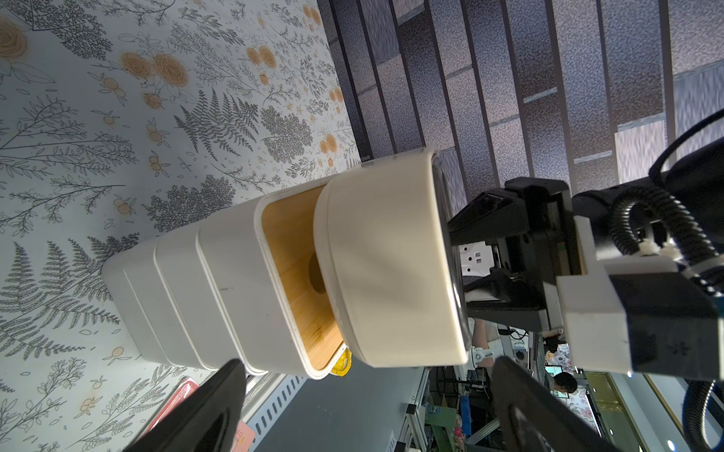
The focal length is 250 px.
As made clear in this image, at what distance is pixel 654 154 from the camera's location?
0.569m

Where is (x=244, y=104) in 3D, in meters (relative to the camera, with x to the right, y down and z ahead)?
(-0.212, -0.196, 0.444)

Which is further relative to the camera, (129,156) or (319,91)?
(319,91)

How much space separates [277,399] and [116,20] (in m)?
0.524

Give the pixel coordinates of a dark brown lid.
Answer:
(446, 219)

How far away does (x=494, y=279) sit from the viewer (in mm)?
223

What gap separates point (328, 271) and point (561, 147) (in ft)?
2.440

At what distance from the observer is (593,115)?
0.595m

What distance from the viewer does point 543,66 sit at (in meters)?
0.609

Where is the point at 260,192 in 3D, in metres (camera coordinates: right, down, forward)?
(-0.184, -0.052, 0.444)

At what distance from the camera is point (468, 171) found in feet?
2.435

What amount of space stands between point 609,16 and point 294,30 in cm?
69.5

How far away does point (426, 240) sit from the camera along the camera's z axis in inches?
4.41

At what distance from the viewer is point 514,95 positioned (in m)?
0.648

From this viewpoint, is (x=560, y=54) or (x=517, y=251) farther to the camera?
(x=560, y=54)

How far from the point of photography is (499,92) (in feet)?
2.164

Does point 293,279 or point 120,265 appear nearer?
point 293,279

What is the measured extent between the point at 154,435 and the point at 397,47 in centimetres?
86.7

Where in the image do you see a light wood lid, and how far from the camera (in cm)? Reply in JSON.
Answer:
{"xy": [297, 274], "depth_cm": 16.7}
